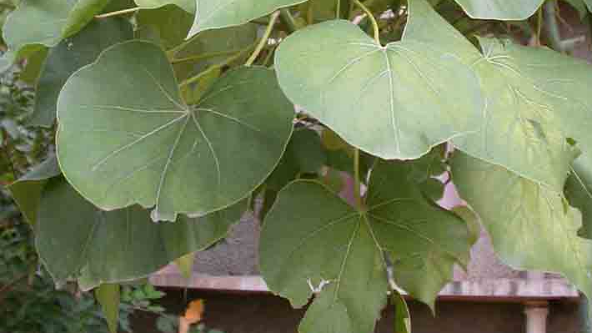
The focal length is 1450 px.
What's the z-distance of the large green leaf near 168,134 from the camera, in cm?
That's 136.2 cm.

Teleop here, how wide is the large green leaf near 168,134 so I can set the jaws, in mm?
Probably around 213 mm.

